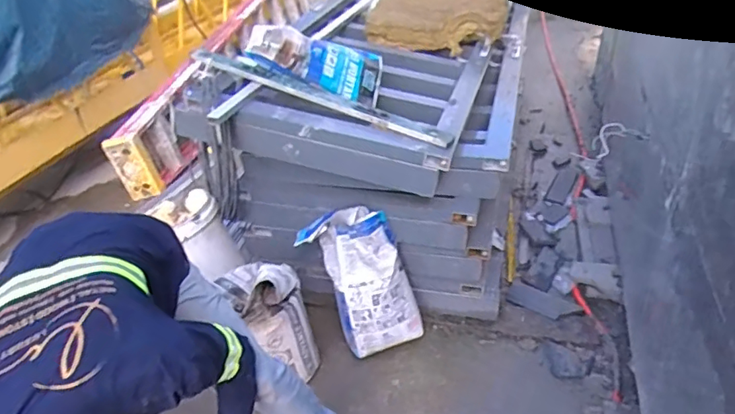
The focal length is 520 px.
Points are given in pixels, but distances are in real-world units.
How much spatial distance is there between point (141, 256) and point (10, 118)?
73.87 inches

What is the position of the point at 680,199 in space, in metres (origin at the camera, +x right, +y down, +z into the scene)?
(0.728, -0.018, 1.221)

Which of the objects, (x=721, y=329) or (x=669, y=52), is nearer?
(x=721, y=329)

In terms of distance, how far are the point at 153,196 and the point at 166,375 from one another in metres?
1.861

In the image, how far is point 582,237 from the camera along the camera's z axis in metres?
2.053

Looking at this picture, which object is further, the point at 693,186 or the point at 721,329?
the point at 693,186

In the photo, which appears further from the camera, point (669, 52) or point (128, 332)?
point (669, 52)

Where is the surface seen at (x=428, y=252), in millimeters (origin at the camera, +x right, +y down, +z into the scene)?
(203, 150, 1740)

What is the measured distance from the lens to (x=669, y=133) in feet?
4.422

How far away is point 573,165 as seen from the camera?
8.111ft

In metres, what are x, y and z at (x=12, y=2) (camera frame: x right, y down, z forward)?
(-1.217, -0.699, 1.798)

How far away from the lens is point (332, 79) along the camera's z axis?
5.465ft

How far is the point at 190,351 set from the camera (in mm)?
839

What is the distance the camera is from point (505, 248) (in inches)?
80.65

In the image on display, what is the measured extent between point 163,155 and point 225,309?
1.708m

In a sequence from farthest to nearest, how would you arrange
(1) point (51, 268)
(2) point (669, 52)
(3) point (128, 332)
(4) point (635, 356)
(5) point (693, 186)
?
(4) point (635, 356)
(2) point (669, 52)
(5) point (693, 186)
(1) point (51, 268)
(3) point (128, 332)

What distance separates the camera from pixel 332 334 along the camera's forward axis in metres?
1.885

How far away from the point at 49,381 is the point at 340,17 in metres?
1.798

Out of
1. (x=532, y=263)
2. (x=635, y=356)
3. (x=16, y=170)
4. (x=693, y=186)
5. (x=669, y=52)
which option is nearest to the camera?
(x=693, y=186)

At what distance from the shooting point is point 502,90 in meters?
1.863

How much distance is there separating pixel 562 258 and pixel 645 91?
0.689 m

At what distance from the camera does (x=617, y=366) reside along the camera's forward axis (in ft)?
5.303

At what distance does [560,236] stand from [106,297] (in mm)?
1739
